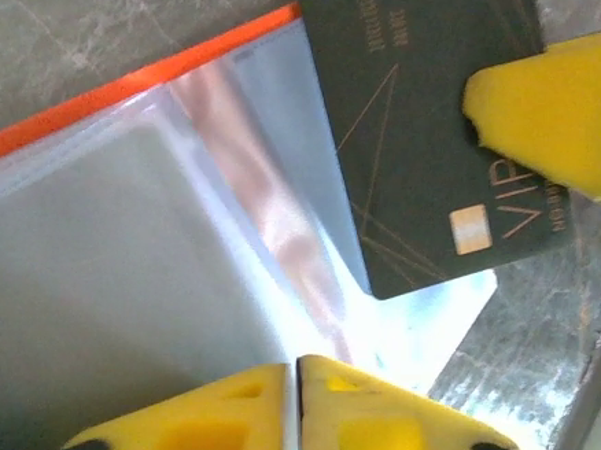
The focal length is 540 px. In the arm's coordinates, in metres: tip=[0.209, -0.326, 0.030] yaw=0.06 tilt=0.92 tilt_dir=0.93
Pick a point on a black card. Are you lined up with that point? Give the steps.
Black card: at (417, 3)
Spot straight below the gripper: (230, 374)
Error right in the picture: about 0.034 m
Error up in the picture: about 0.082 m
Picture right, in the arm's axes = (cos(yaw), sin(yaw)) = (cos(0.06), sin(0.06)) = (0.998, 0.060)
Picture up, in the arm's axes = (-sin(yaw), cos(yaw)) = (-0.060, 0.998)
Move = error right * picture right + error up * picture up = 0.034 * (0.998, 0.060) + 0.082 * (-0.060, 0.998) = (0.029, 0.084) m
Target = tip + move = (0.209, -0.326) + (0.029, 0.084) = (0.238, -0.242) m
Distance to move = sqrt(0.029^2 + 0.084^2) = 0.089 m
Lined up (within 0.02 m)? 0.089 >= 0.02, so no
